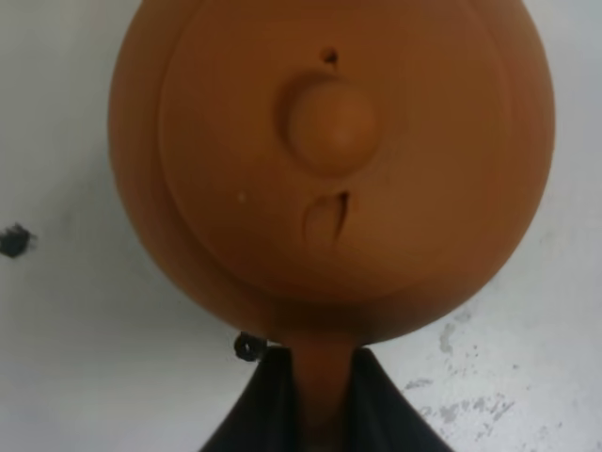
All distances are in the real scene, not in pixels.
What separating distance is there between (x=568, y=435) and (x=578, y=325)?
0.031m

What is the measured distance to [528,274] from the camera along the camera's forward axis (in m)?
0.160

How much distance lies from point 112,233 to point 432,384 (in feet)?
0.322

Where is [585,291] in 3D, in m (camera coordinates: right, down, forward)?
(0.079, 0.019, 0.160)

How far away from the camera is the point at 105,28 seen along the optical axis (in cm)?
15.6

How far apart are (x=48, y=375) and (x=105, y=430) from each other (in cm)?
2.2

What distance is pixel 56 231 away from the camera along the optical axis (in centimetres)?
15.9

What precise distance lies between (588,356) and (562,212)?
0.041m

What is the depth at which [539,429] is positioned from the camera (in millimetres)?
161

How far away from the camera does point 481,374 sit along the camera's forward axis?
16.1 centimetres

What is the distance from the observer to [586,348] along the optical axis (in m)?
0.160

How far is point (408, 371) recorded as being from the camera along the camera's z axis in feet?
0.527

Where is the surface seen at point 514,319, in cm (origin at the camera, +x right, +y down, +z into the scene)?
(5.9, 2.7, 16.0)

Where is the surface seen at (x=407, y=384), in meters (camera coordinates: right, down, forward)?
(0.030, 0.045, 0.160)

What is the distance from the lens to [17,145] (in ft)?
0.520

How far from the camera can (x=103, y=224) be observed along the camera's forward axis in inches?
6.25

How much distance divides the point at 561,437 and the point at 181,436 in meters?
0.106

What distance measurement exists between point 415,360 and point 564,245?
5.2 cm
